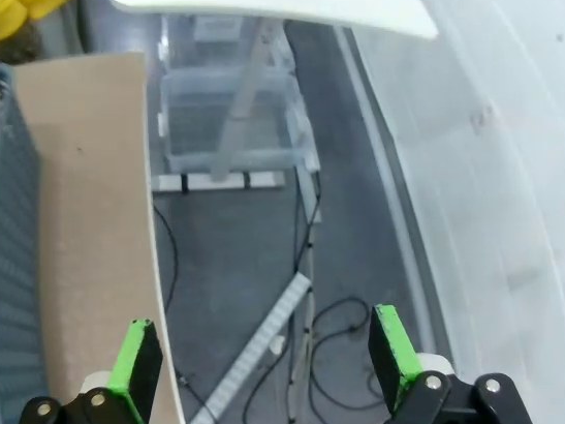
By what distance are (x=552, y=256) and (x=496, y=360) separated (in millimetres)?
417

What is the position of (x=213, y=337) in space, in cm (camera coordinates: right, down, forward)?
(-22.4, 40.4, 115.8)

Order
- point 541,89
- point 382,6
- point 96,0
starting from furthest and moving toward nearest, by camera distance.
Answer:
point 96,0, point 541,89, point 382,6

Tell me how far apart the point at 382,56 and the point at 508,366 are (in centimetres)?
138.1

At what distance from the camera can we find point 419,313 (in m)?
1.378

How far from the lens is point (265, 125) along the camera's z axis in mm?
1524

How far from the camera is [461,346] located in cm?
122.5

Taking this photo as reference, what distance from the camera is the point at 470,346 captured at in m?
1.178

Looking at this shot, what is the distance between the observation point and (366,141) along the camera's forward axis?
5.336 ft

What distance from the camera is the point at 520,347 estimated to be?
3.161 feet

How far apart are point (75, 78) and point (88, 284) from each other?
250 millimetres

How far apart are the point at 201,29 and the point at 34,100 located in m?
1.339

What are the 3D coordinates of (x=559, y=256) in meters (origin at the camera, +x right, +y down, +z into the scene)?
(0.771, 0.117, 0.844)

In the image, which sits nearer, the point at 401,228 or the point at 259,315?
the point at 259,315

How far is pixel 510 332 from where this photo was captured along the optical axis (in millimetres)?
1009

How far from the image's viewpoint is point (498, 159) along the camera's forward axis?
1.049m

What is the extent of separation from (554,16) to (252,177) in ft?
3.840

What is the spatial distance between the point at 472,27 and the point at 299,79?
0.825 m

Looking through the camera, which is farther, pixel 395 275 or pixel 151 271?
pixel 395 275

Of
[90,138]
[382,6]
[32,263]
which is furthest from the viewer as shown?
[382,6]

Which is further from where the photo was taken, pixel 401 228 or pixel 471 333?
pixel 401 228

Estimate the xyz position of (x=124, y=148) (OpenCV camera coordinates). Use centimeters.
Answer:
(-16.7, -6.8, 37.1)

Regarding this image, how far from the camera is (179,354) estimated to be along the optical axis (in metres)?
1.108
